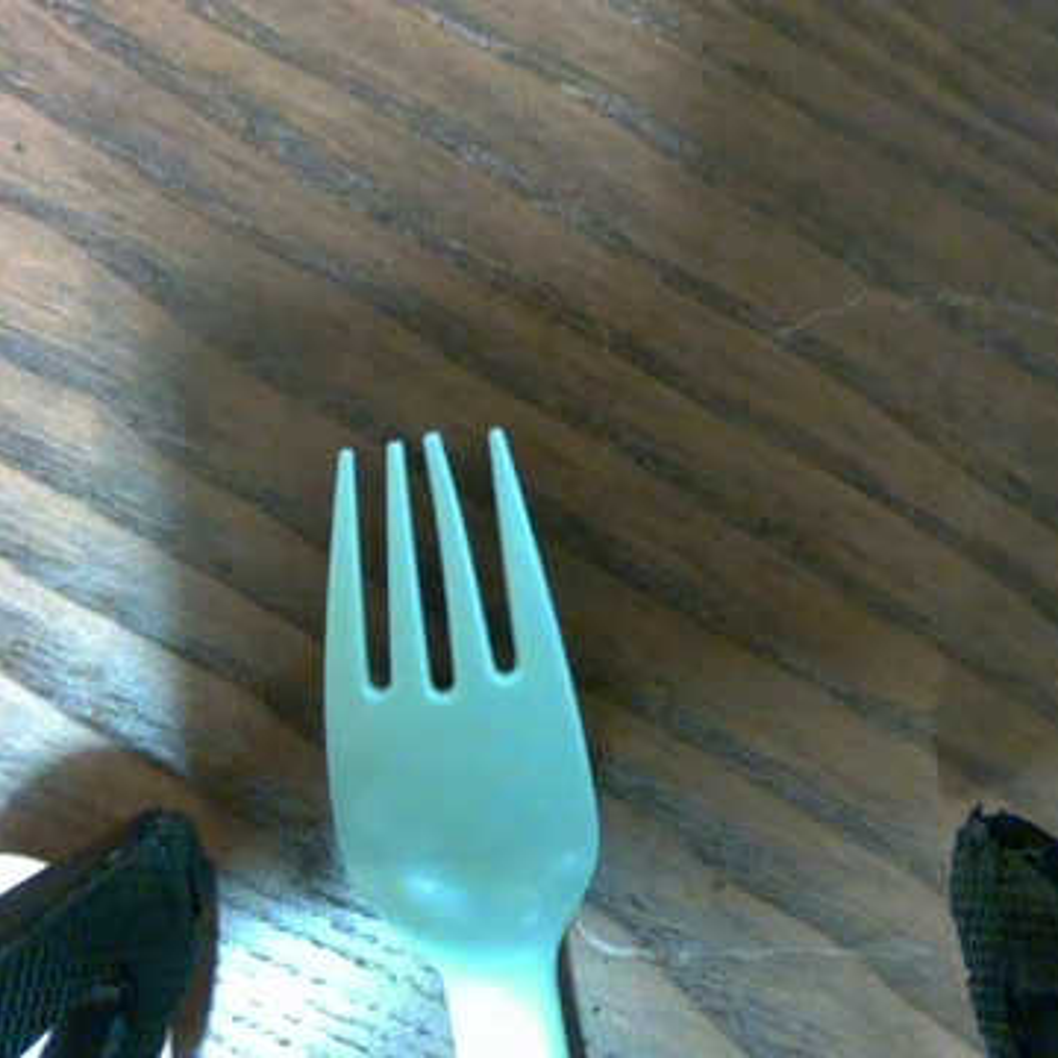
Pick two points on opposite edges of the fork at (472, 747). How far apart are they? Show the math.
Physical size ≈ 2.5 cm
Edge pixels: (329, 771), (581, 729)
Size in the image = sqrt((581 - 329)^2 + (771 - 729)^2) = 255 px
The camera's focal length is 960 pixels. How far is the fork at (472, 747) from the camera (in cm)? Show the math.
Distance from the camera = focal length * physical size / size in the image = 960 * 2.5 / 255 = 9.4 cm
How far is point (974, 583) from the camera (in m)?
0.102
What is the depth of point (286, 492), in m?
0.099
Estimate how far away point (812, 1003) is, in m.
0.111
